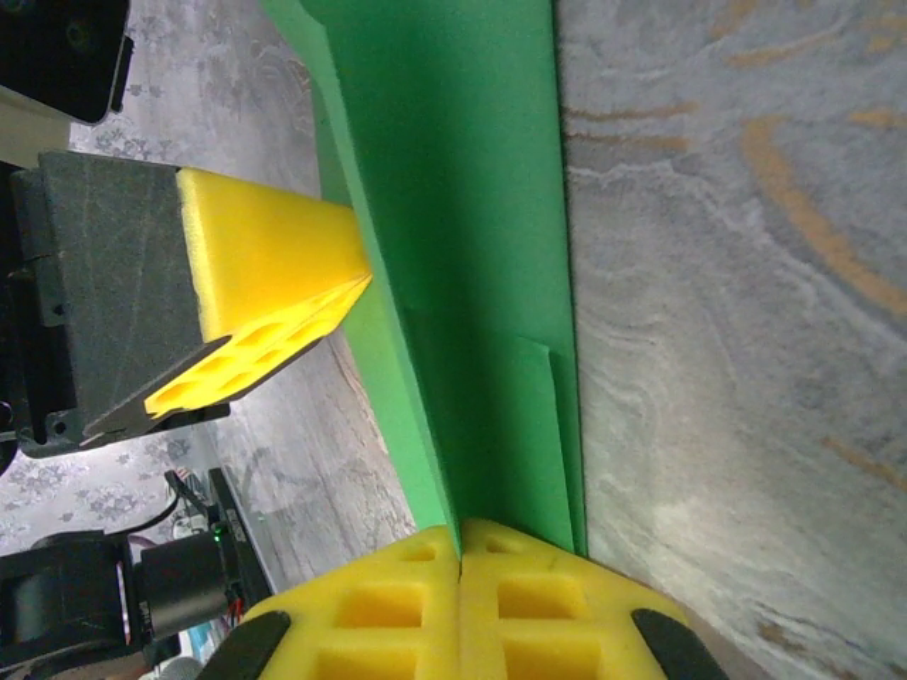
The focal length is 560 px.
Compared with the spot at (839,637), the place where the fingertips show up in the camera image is higher.
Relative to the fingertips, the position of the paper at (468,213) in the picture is higher.
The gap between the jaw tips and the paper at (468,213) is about 6 cm.
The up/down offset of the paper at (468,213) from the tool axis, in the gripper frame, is 5 cm up.
